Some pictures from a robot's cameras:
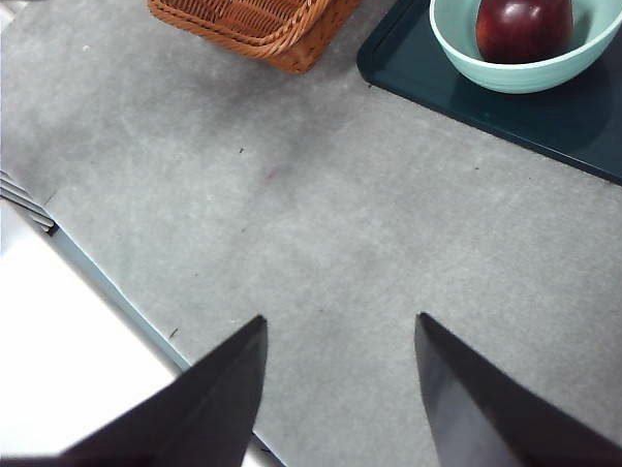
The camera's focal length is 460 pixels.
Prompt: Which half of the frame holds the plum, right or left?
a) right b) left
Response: a) right

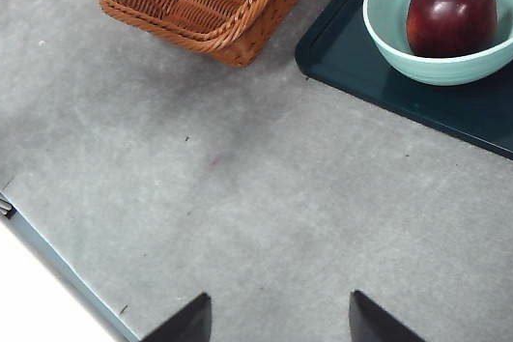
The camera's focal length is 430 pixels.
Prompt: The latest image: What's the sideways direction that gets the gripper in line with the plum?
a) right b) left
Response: a) right

